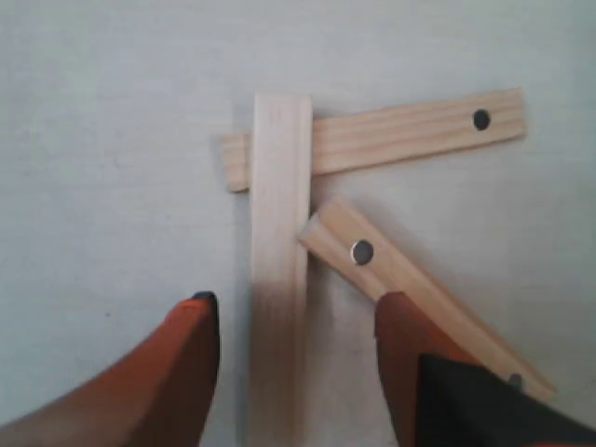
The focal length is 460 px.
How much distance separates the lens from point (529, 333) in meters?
0.173

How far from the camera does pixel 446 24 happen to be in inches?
6.82

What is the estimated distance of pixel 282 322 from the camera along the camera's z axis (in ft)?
0.436

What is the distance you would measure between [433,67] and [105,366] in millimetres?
148

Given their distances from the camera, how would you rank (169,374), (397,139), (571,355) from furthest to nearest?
(571,355) > (397,139) > (169,374)

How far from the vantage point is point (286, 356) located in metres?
0.133

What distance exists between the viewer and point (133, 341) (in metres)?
0.134

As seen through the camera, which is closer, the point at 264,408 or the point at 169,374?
the point at 169,374

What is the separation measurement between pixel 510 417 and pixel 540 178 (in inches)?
5.33

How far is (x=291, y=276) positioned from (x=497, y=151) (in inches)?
3.83

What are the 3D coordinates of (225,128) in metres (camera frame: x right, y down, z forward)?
(-0.022, -0.024, 0.146)

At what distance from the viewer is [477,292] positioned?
6.62 inches

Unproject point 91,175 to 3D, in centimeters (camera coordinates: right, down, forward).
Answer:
(-5.9, -0.8, 13.4)

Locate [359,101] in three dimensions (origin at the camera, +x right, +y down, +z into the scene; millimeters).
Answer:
(22, -36, 162)

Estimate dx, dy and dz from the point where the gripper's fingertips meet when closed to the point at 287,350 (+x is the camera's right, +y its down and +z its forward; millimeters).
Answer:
(-4, 11, 13)

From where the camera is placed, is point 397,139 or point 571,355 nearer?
point 397,139

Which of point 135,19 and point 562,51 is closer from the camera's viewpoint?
point 135,19

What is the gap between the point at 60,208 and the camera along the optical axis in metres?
0.132

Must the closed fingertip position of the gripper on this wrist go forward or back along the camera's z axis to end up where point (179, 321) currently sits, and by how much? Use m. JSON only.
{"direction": "back", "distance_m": 0.022}

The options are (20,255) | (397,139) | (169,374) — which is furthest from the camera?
(397,139)

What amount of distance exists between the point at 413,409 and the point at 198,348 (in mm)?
45

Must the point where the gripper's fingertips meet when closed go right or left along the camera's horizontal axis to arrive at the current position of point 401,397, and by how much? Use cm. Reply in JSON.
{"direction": "right", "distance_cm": 2.1}

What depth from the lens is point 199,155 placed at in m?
0.142

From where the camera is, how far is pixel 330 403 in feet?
0.485

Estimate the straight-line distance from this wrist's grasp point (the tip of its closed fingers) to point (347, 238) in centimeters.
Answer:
2.9

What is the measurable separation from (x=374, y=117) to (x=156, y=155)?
0.233ft
